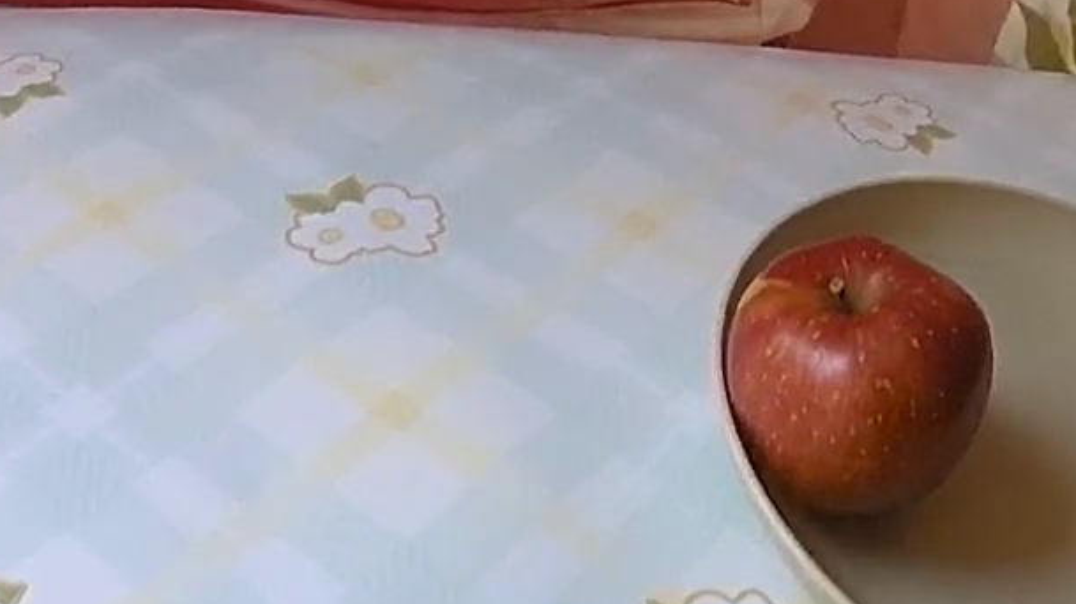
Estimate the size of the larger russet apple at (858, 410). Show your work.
Real span ≈ 6.3 cm
Opposite edges: (858, 235), (858, 514)
Span in pixels = 514 - 235 = 279 px
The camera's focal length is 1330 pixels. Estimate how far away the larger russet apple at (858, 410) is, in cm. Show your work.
Depth = focal length * real span / span in pixels = 1330 * 6.3 / 279 = 30.0 cm
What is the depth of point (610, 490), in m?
0.315
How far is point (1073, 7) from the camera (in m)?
0.600
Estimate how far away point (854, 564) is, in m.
0.298
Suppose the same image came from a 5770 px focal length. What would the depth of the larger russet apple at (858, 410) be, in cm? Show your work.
Depth = focal length * real span / span in pixels = 5770 * 6.3 / 279 = 130.3 cm
